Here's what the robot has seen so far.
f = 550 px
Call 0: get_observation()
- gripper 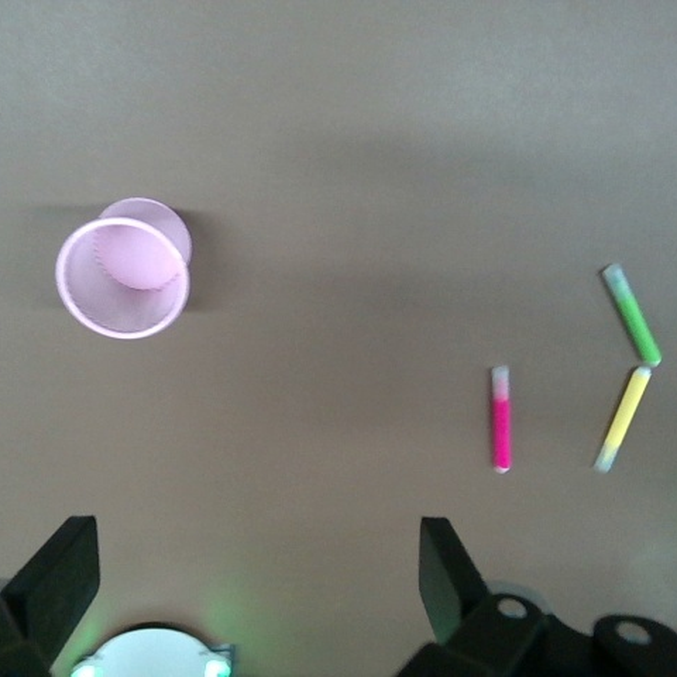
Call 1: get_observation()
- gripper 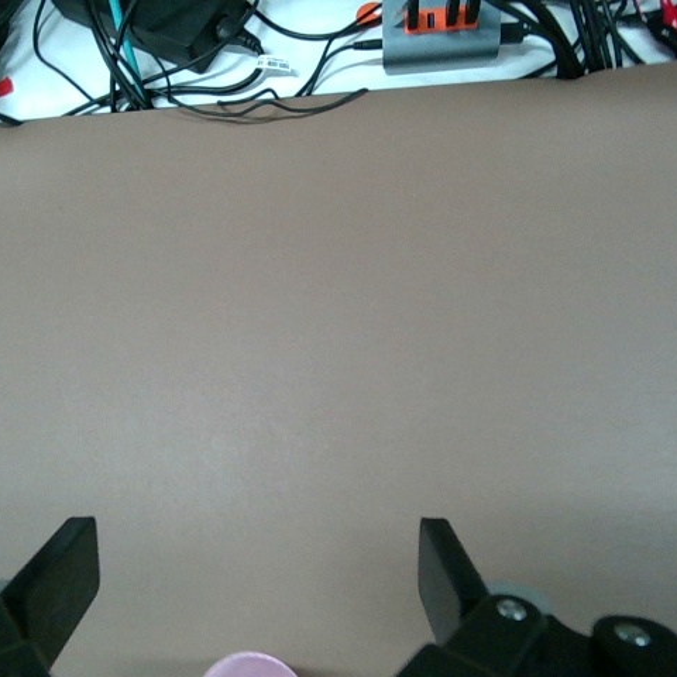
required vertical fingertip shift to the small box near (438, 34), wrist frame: 28.8 cm up
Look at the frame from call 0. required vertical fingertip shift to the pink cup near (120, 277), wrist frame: 9.3 cm up
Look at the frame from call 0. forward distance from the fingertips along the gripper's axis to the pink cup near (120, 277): 32.0 cm
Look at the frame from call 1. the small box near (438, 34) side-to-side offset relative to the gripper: 12.6 cm right
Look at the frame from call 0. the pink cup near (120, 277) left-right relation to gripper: Left
